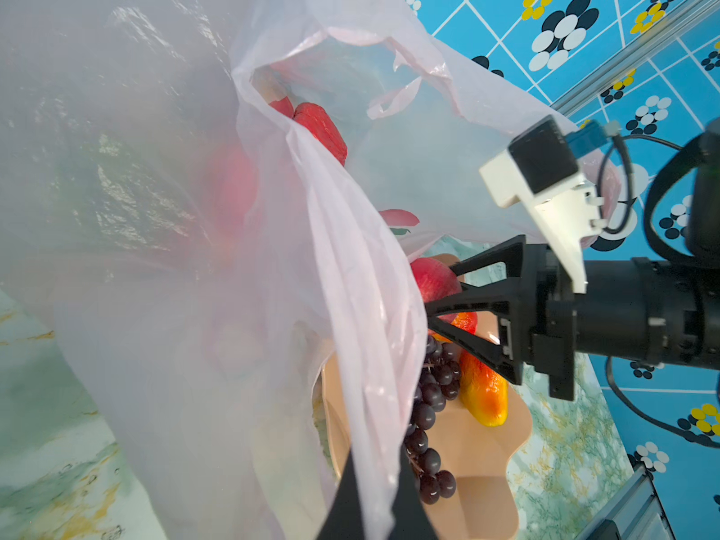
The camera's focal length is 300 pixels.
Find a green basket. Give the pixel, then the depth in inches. not in frame
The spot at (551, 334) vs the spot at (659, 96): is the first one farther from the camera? no
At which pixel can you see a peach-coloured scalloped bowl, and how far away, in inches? (475, 467), 12 in
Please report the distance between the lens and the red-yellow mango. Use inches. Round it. roughly 12 in
